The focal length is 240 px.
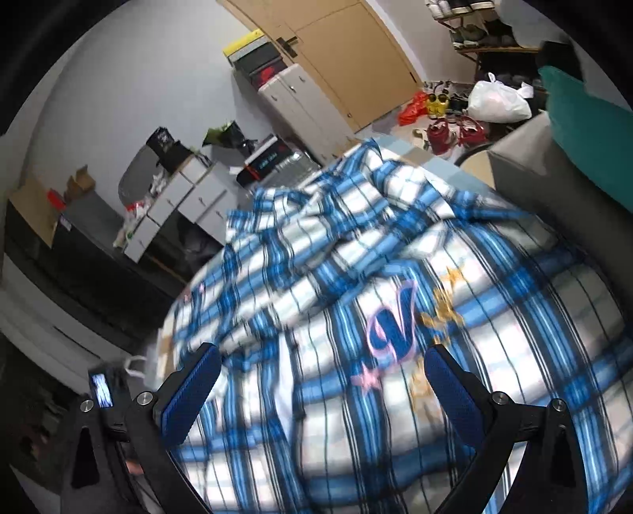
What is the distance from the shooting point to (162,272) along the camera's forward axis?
1602 mm

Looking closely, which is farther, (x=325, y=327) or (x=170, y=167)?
(x=170, y=167)

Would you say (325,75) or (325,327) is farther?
(325,75)

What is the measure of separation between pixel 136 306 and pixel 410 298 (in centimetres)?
213.4

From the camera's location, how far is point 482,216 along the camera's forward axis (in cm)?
19.6

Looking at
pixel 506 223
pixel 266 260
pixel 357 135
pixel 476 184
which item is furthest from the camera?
pixel 357 135

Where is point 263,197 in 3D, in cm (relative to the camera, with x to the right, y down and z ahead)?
(-11.6, -14.6, 44.6)

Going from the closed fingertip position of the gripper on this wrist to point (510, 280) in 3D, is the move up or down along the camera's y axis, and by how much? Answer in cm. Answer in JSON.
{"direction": "up", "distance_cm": 3.1}

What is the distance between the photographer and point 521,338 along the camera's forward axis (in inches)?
4.85

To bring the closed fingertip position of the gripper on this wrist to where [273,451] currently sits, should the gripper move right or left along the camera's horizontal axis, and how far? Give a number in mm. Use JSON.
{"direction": "left", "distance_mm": 46}

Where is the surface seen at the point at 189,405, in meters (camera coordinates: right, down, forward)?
(-0.050, 0.049, 0.071)

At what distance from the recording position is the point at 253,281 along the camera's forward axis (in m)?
0.326

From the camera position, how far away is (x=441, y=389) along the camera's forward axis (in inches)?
3.46

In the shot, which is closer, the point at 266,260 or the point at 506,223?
the point at 506,223

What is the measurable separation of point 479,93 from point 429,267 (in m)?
0.996

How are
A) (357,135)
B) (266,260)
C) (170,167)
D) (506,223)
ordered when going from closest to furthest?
(506,223) → (266,260) → (170,167) → (357,135)

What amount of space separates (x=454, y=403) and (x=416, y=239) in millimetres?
186

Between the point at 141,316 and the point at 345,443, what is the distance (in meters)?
2.193

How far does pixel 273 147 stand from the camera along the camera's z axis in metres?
1.039

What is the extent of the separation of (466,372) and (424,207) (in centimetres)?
20.1

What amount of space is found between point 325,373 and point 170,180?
1.464 meters

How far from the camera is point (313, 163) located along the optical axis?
1171mm

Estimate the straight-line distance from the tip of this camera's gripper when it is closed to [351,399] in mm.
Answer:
80

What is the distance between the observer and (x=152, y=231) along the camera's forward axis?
1.262 meters

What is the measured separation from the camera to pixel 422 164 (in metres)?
0.309

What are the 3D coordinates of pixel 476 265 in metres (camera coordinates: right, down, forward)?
(0.126, -0.007, 0.174)

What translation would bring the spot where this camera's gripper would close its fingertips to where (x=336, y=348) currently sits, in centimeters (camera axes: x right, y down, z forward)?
(1.0, 3.1, 8.4)
